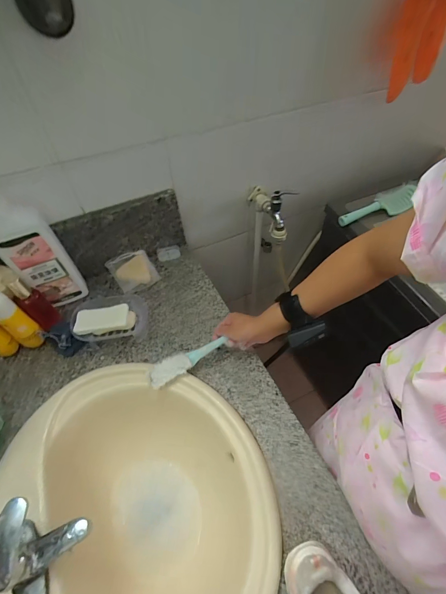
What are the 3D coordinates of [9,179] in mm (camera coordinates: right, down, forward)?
(-368, -194, 612)

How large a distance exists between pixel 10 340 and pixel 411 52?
3.306 ft

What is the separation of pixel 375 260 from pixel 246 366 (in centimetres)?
33.2

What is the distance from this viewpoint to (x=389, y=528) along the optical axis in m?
0.308

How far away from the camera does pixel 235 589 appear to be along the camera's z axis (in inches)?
19.84

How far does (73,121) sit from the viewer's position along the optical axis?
0.611 meters

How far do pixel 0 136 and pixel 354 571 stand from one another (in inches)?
35.00

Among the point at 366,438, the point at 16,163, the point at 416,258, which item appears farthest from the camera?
the point at 16,163

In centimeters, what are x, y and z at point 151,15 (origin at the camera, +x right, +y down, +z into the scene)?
(-9.7, -39.1, 51.7)

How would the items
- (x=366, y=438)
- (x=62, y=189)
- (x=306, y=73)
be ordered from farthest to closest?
1. (x=306, y=73)
2. (x=62, y=189)
3. (x=366, y=438)

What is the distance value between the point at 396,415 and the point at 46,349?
0.674m

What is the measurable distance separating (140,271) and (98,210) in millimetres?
152

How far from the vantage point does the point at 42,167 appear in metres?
0.629

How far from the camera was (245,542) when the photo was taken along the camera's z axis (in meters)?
0.562

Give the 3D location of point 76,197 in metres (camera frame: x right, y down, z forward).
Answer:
(-0.290, -0.187, 0.688)

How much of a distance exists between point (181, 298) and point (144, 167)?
0.278 metres

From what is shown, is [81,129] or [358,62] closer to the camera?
[81,129]

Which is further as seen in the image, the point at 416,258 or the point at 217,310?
the point at 217,310

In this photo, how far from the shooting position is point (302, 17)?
2.193ft

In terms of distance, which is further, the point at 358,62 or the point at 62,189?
the point at 358,62

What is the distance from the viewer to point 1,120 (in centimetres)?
56.5

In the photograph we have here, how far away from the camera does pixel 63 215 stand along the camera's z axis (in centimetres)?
69.1

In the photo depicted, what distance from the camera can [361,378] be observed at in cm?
48.7
